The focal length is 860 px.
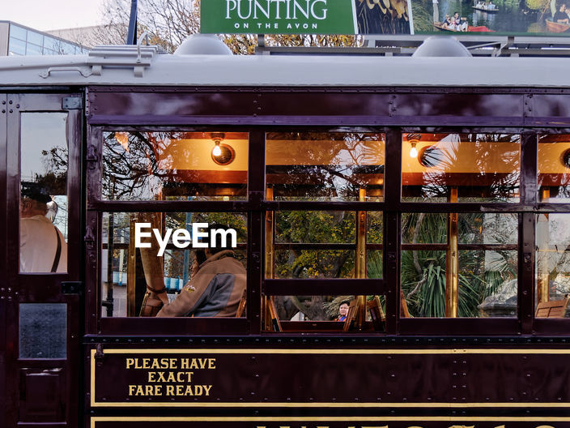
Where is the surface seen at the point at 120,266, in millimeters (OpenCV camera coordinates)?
(-1036, 328, 5405)

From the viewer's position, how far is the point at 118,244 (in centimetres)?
541

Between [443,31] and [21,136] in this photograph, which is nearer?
[21,136]

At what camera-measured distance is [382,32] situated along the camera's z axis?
6684 mm

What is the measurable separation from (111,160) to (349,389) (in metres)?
2.07

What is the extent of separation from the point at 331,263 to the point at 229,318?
0.73 meters

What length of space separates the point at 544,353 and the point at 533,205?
36.4 inches

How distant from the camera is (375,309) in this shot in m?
5.42

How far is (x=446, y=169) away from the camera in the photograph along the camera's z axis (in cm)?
558

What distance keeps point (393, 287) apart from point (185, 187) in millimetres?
1446

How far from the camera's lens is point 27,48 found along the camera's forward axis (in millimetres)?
52676

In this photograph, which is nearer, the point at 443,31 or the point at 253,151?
the point at 253,151

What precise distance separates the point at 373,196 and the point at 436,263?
0.58m

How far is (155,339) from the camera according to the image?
5.36 m

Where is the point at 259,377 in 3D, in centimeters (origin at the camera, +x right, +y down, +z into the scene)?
(-16, 102, 536)

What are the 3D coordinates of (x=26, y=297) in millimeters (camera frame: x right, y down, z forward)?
(-1631, 528, 5402)

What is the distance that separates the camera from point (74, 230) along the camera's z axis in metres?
5.44

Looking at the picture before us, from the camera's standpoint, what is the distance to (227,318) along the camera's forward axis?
540 cm

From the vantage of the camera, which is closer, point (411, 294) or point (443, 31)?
point (411, 294)

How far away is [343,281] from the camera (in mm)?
5415

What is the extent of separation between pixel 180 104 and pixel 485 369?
8.35ft
